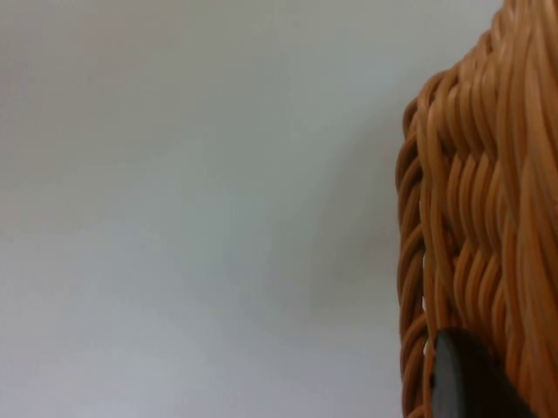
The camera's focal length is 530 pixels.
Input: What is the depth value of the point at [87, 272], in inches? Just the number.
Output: 8.8
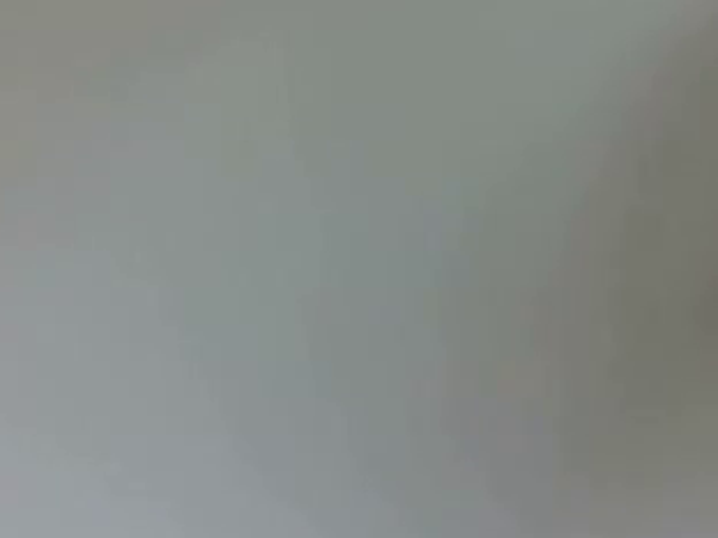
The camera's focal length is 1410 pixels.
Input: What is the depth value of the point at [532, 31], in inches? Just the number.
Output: 11.0
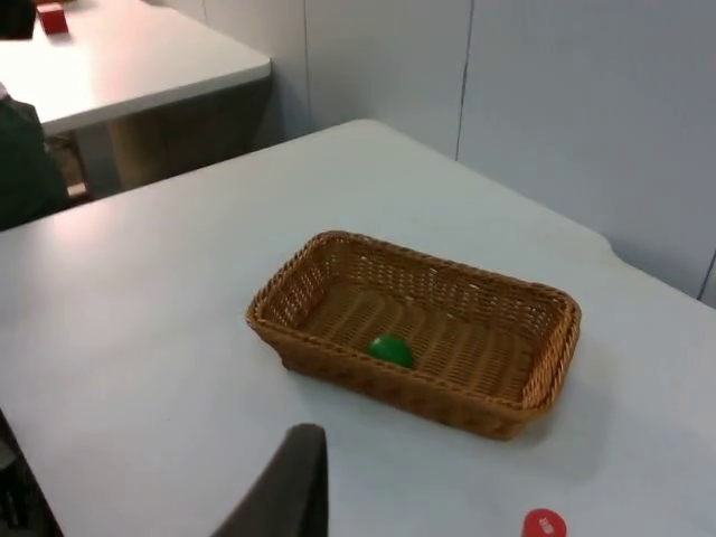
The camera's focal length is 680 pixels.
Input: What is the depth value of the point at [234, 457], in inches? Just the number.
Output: 23.5
